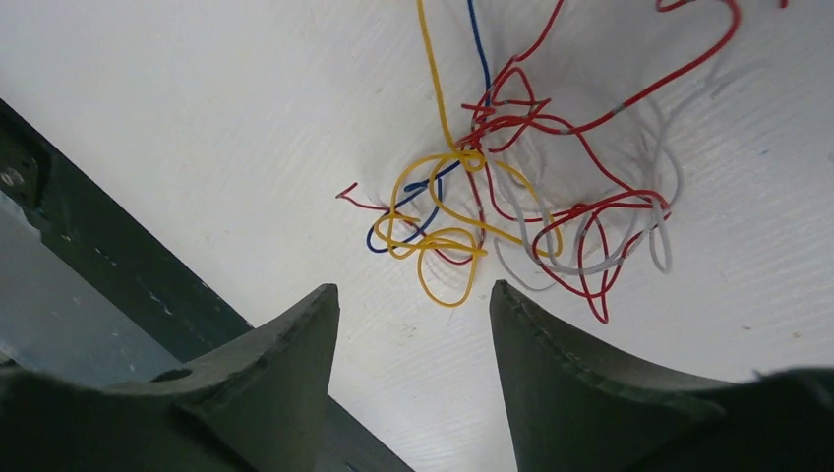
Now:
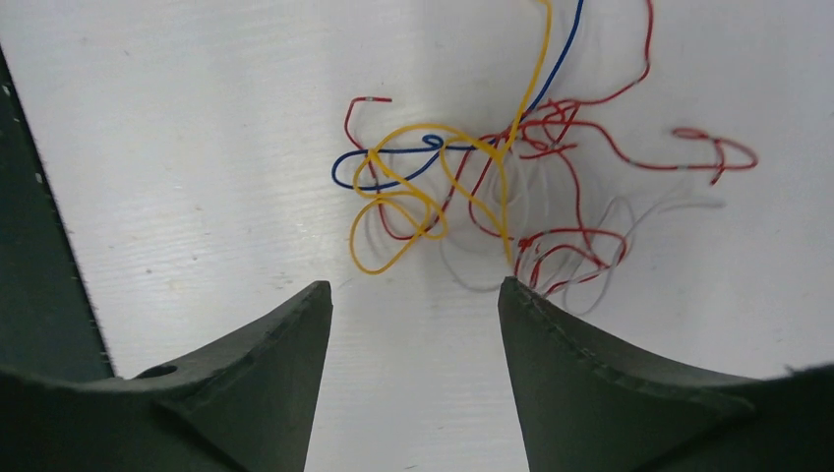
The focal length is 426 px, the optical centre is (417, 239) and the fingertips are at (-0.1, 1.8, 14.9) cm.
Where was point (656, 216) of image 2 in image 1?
[711, 102]
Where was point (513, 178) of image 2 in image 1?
[521, 160]
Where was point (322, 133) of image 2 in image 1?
[354, 214]
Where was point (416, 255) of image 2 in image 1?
[486, 269]
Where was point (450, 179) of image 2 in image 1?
[470, 190]
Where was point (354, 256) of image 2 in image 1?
[433, 297]
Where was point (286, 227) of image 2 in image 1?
[384, 291]
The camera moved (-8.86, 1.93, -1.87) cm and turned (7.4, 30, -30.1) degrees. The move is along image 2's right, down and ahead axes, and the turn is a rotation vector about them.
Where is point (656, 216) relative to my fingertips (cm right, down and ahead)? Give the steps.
Same point in image 1: (711, 102)
Lens distortion: small
With the camera's turn undone = (711, 102) rotated by (-7.4, -30, 30.1) degrees = (466, 260)
Disparity in x = 466 - 656 = -190 px
Pixels from centre = 466 - 417 = 49 px
Depth = (focal length * move right - pixels from centre * move ahead) / disparity = (426 * (-8.86) - 49 * (-1.87)) / (-190) = (-3774.36 - (-91.63)) / (-190) = -3682.73 / (-190) = 19.4 cm
Right of the camera = (x - centre x) * depth / focal length = (656 - 417) * 19.4 / 426 = 10.9 cm
Down from the camera = (y - centre y) * depth / focal length = (216 - 239) * 19.4 / 426 = -1.0 cm
From the fingertips = (right, down, depth) - fingertips = (10.9, -1.0, 19.4) - (-0.1, 1.8, 14.9) = (11.0, -2.8, 4.5) cm
Is that point where the fingertips would close? no
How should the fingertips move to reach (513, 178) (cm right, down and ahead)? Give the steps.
Same point in image 1: (521, 160)
Lens distortion: small
With the camera's turn undone = (521, 160) rotated by (-7.4, -30, 30.1) degrees = (314, 218)
Disparity in x = 314 - 513 = -199 px
Pixels from centre = 314 - 417 = -103 px
Depth = (focal length * move right - pixels from centre * move ahead) / disparity = (426 * (-8.86) - (-103) * (-1.87)) / (-199) = (-3774.36 - 192.61) / (-199) = -3966.97 / (-199) = 19.9 cm
Right of the camera = (x - centre x) * depth / focal length = (513 - 417) * 19.9 / 426 = 4.5 cm
Down from the camera = (y - centre y) * depth / focal length = (178 - 239) * 19.9 / 426 = -2.8 cm
From the fingertips = (right, down, depth) - fingertips = (4.5, -2.8, 19.9) - (-0.1, 1.8, 14.9) = (4.6, -4.6, 5.0) cm
Is that point where the fingertips would close? no
